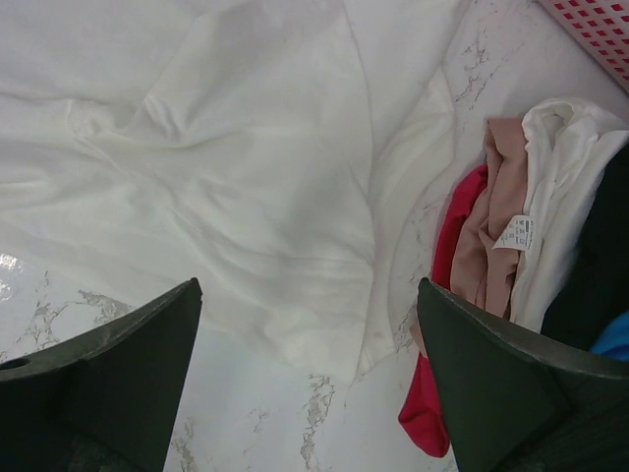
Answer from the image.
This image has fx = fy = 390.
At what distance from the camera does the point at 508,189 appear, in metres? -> About 0.265 m.
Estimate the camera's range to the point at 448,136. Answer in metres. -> About 0.283 m.
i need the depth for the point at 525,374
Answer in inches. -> About 2.9 in.
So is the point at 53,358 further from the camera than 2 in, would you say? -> Yes.
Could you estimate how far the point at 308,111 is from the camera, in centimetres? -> About 25.7 cm.
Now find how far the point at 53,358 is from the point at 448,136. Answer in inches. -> About 10.8 in.
